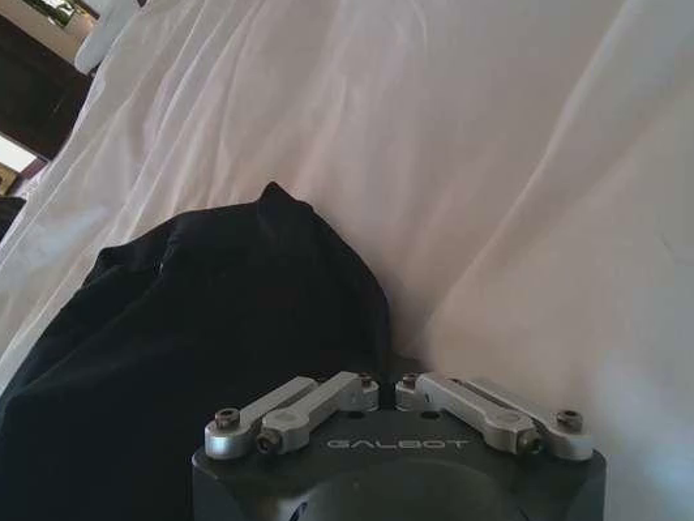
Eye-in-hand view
shallower of the black cloth at (193, 349) and the surface at (618, 285): surface at (618, 285)
the surface at (131, 120) camera depth (millimetres): 573
point-to-point distance the black cloth at (193, 349)–the surface at (461, 367) (millimetres): 135
the surface at (105, 173) range from camera (millimetres): 557
front-most of the surface at (519, 350), the surface at (76, 176): surface at (519, 350)
